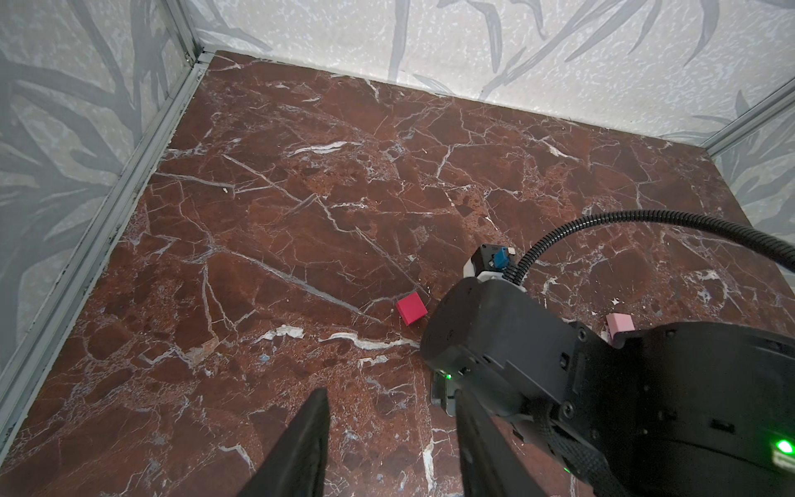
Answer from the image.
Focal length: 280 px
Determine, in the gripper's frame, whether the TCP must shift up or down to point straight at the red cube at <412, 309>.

Shift down.

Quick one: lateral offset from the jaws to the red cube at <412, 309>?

It's 2.5 centimetres to the right.

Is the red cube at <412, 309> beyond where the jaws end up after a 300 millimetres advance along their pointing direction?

no

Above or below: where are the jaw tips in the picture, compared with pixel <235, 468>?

In the picture, the jaw tips are above pixel <235, 468>.

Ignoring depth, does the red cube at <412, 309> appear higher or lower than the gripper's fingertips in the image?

The red cube at <412, 309> is higher in the image.

